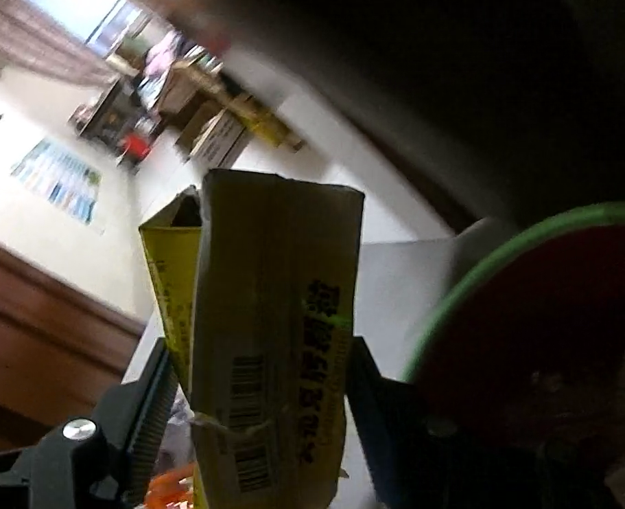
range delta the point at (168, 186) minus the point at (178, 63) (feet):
2.9
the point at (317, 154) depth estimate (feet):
4.8
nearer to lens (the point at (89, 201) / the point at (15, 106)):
point at (89, 201)
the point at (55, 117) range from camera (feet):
11.8
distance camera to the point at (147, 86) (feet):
9.6
